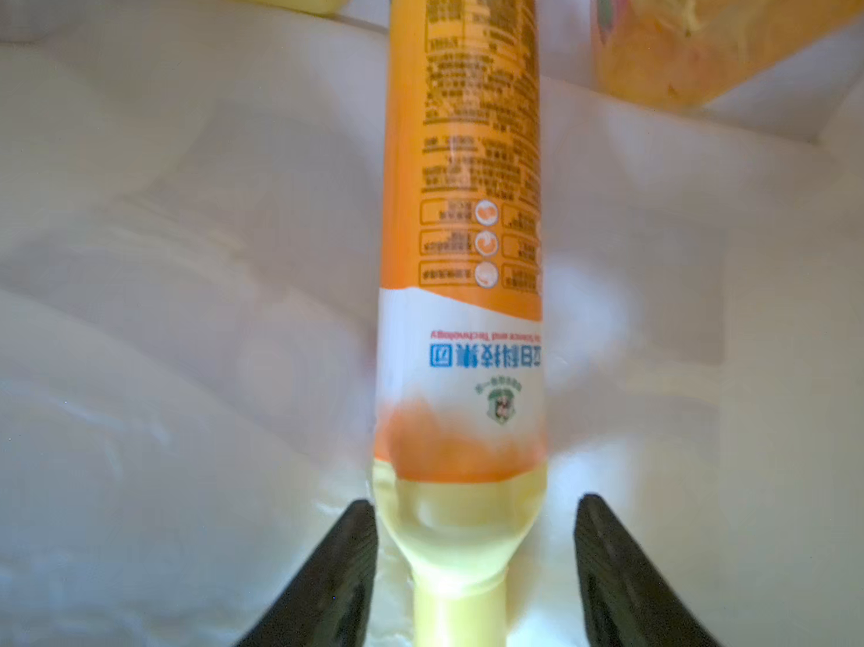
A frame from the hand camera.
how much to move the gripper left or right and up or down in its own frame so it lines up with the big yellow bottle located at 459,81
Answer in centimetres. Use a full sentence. Aligning the claw with the big yellow bottle located at 459,81 in the gripper's own frame takes 0.6cm left and 8.9cm up.
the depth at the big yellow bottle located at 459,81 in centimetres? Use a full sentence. The big yellow bottle located at 459,81 lies at roughly 11.3cm from the camera.
